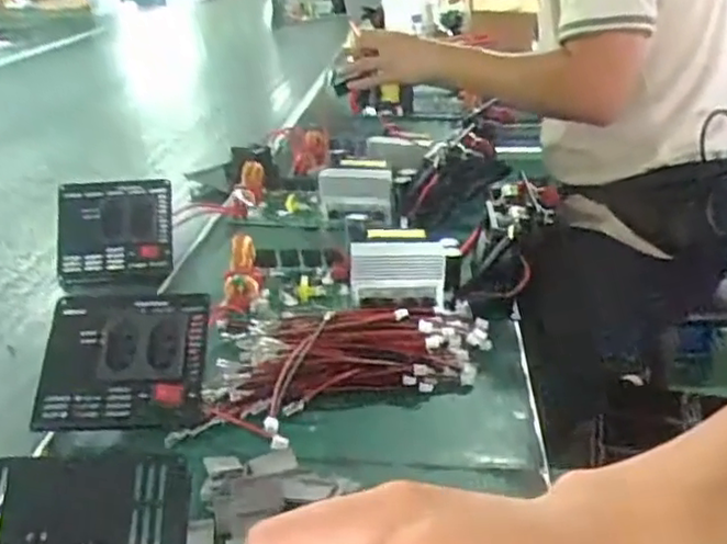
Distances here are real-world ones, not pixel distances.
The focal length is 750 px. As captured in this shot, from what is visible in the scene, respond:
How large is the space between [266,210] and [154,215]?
14.0 cm

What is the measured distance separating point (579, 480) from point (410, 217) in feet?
1.48

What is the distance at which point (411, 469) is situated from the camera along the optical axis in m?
0.41

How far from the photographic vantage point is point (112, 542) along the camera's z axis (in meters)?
0.30

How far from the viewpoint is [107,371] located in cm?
44.8

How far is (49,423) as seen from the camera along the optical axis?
433 mm

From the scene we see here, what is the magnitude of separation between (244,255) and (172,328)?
0.15m

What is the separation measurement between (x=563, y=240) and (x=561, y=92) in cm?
20.1

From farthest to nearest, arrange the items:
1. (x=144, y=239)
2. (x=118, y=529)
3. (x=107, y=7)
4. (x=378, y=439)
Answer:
(x=107, y=7), (x=144, y=239), (x=378, y=439), (x=118, y=529)

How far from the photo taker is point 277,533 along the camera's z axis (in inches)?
9.54

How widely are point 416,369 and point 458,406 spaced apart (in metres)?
0.04

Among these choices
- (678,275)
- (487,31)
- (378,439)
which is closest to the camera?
(378,439)

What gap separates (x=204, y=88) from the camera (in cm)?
231.1

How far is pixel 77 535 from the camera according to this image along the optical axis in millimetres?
300

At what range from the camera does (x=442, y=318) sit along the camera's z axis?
52.8 cm

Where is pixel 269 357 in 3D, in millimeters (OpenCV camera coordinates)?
(-60, 54, 477)

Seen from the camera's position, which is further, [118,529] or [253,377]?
[253,377]

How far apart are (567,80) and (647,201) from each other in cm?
20.9

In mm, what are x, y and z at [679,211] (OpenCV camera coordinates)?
(439, -85, 1039)

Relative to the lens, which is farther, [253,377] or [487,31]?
[487,31]

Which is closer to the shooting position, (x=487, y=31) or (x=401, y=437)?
(x=401, y=437)

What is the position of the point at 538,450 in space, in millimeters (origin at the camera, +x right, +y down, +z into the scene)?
(98, 100, 420)

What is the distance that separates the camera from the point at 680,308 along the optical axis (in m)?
1.12
